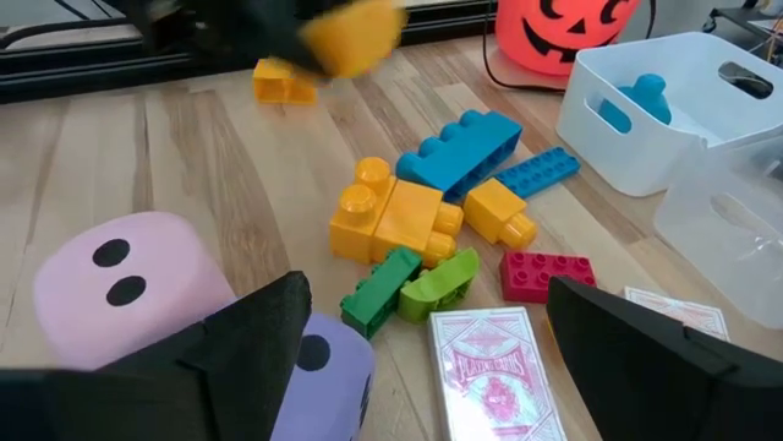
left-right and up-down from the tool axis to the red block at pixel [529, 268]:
8.9cm to the right; 7.8cm down
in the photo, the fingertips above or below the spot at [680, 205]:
below
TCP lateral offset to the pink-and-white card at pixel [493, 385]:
5.0cm to the right
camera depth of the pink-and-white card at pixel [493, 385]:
23.5cm
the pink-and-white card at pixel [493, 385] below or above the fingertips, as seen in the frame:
below
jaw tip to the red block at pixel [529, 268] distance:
20.3cm
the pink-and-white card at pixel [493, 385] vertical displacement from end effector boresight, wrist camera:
11.7cm down
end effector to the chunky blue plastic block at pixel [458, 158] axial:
24.8cm
